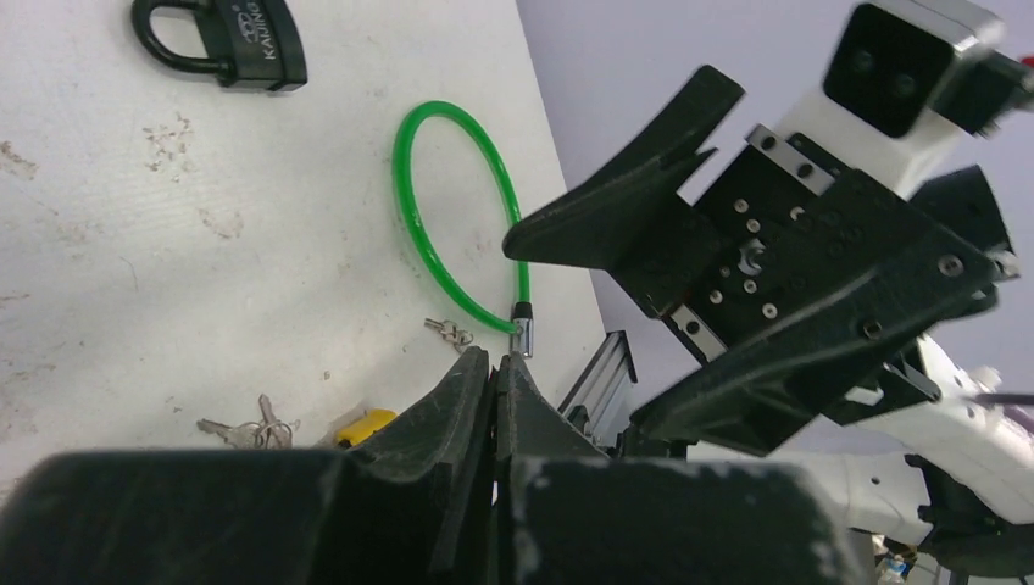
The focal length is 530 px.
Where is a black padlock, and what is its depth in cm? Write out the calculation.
Pixel: (245, 27)
Edge pixels: (144, 45), (301, 45)
Size in pixels = 301 - 144 = 157 px
True size: about 8.5 cm
Distance = focal length * true size / size in pixels = 530 * 8.5 / 157 = 28.7 cm
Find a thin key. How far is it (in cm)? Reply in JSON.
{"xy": [242, 435], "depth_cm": 28.7}
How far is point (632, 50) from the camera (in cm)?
68.0
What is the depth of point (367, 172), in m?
0.399
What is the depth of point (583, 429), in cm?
65.4
